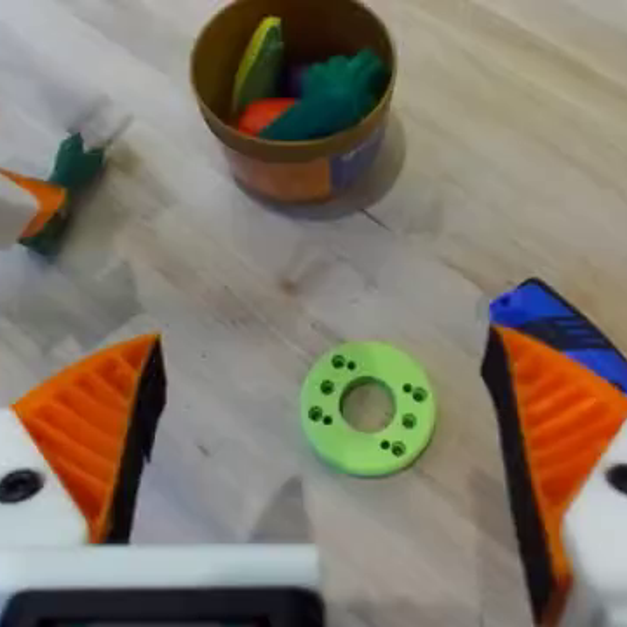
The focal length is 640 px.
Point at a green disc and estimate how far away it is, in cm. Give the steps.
Location: (364, 453)
Edges: (300, 409), (434, 409)
Apparent size = 434 - 300 = 134 px
Actual size ~ 8.8 cm
Distance from the camera = focal length * actual size / apparent size = 640 * 8.8 / 134 = 42.0 cm
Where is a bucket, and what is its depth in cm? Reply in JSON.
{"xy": [291, 171], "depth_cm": 43.5}
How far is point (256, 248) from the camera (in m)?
0.491
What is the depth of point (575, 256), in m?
0.475
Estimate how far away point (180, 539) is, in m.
0.414
